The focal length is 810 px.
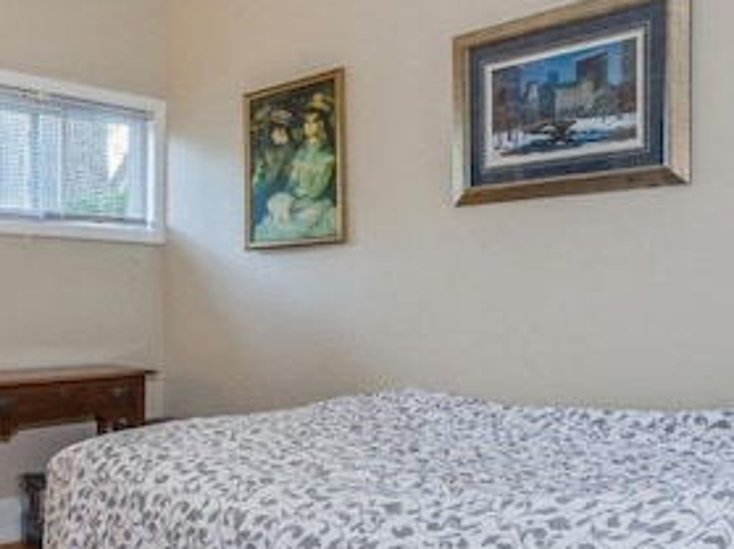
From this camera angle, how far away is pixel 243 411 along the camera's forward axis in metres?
3.62

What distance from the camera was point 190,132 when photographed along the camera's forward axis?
155 inches

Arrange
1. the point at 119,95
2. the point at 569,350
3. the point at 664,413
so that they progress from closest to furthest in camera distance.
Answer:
1. the point at 664,413
2. the point at 569,350
3. the point at 119,95

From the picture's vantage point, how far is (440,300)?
3.04 m

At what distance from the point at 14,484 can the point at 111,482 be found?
1809 millimetres

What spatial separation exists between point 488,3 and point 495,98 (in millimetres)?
338

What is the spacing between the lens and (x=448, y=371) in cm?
301

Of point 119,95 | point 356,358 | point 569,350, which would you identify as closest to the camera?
point 569,350

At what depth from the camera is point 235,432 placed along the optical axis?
2202 millimetres

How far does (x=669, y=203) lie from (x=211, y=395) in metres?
2.12

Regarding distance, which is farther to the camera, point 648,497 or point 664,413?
point 664,413

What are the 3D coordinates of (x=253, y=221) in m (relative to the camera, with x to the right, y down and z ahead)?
(-0.52, -0.23, 3.62)

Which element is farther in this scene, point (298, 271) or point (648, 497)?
point (298, 271)

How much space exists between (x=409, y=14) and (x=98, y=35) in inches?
61.5

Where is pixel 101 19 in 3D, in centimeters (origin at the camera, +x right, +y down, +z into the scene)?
(-128, -123, 380)

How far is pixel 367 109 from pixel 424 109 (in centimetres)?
27

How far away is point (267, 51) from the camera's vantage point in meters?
3.62

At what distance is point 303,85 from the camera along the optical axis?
11.3 feet

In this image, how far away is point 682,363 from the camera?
2.55 metres

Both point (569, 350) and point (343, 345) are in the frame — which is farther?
point (343, 345)

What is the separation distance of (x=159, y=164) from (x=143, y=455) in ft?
7.69

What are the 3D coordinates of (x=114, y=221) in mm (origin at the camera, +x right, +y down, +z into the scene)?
(-1237, -261, 3823)

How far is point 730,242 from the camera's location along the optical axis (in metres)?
2.49
